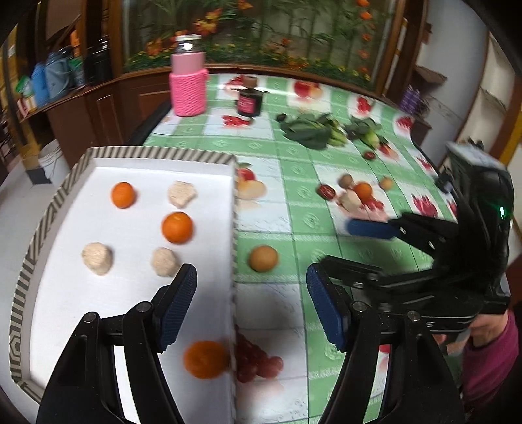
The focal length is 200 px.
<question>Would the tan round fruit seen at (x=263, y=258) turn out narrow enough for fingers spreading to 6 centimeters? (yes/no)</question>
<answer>Yes.</answer>
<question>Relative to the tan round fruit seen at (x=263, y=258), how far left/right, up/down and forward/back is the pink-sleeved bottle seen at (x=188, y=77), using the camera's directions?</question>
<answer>Left: 13.4 centimeters / up: 31.0 centimeters / forward: 13.6 centimeters.</answer>
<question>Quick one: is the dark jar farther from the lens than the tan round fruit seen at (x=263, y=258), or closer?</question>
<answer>Farther.</answer>
